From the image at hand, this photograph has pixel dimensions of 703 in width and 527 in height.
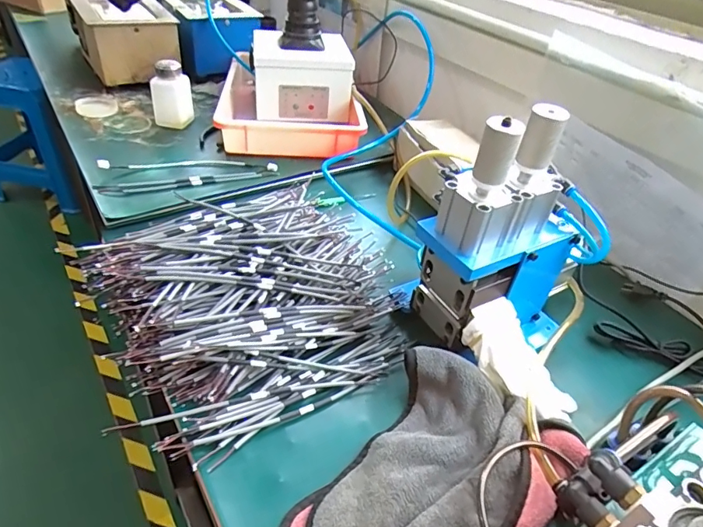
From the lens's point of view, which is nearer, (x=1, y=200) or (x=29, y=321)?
(x=29, y=321)

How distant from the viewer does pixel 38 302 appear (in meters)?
1.561

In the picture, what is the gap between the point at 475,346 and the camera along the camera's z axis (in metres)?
0.458

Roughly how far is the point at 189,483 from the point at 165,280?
0.747 m

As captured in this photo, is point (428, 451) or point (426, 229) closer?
point (428, 451)

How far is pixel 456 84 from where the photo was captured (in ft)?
2.927

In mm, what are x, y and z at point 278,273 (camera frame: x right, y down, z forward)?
(-79, 11, 499)

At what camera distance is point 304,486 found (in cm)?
39.4

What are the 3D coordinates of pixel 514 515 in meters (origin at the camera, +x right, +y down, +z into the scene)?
(0.117, 0.181, 0.331)

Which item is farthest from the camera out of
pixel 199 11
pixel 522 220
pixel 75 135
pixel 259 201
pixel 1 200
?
pixel 1 200

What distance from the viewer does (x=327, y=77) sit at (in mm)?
813

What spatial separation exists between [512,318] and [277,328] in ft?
0.782

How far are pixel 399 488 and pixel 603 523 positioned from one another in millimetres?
171

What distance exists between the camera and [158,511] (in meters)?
1.047

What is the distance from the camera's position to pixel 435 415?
433mm

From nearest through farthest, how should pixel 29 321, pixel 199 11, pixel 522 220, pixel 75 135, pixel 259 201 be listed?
1. pixel 522 220
2. pixel 259 201
3. pixel 75 135
4. pixel 199 11
5. pixel 29 321

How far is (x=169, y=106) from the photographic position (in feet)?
2.639

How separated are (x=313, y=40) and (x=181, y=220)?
44.5 centimetres

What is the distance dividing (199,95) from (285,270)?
0.602m

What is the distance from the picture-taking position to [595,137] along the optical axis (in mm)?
660

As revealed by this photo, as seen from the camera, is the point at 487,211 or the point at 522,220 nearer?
the point at 487,211

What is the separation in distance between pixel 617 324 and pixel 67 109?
0.935 m

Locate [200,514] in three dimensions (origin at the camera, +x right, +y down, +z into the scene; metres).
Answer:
(-0.325, 0.541, 0.996)
